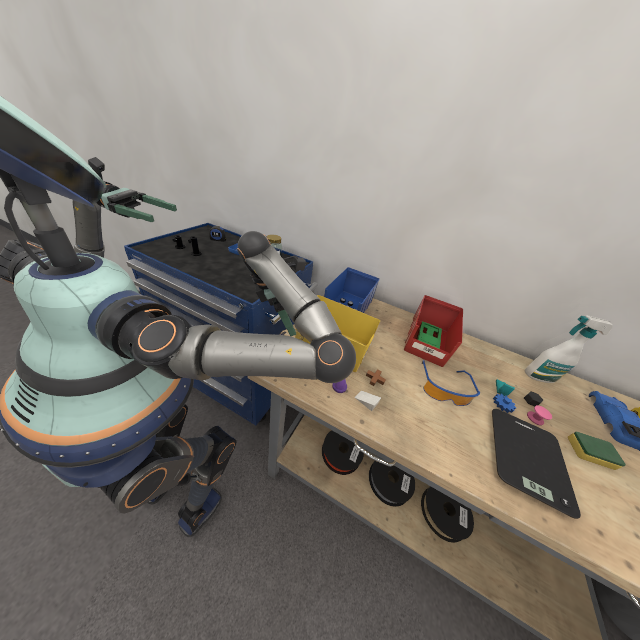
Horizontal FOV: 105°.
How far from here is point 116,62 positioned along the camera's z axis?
1131 mm

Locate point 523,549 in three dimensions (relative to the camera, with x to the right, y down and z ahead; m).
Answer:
(0.853, 0.962, 1.023)

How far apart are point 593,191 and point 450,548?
1339 millimetres

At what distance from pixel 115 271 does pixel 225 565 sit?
125.6 centimetres

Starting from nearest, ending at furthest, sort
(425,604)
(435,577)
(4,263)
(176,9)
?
(4,263), (176,9), (425,604), (435,577)

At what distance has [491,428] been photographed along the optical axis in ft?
2.27

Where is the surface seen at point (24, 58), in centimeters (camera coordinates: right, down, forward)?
(-166.6, -147.4, 137.6)

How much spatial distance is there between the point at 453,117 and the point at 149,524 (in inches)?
76.49

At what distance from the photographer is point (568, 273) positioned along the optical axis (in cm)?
78.9

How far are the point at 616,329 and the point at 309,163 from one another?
122.6 cm

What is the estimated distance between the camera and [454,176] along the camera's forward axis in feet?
2.60

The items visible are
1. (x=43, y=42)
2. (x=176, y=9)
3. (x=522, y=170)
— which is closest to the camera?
(x=522, y=170)

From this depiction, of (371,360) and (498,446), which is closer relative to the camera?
(498,446)

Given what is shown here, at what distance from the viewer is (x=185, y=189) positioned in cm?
133.5

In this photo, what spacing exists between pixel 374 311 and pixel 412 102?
704 millimetres

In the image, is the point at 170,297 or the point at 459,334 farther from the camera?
the point at 170,297

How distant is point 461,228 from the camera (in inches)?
33.75

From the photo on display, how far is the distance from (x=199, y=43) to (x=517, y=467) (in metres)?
1.73

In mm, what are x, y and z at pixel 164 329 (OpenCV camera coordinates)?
(-265, 16, 416)

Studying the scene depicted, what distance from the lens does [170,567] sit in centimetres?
100.1

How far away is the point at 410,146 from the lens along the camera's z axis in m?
0.81

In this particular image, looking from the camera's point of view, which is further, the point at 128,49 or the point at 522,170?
the point at 128,49

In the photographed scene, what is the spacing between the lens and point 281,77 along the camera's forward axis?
869 mm
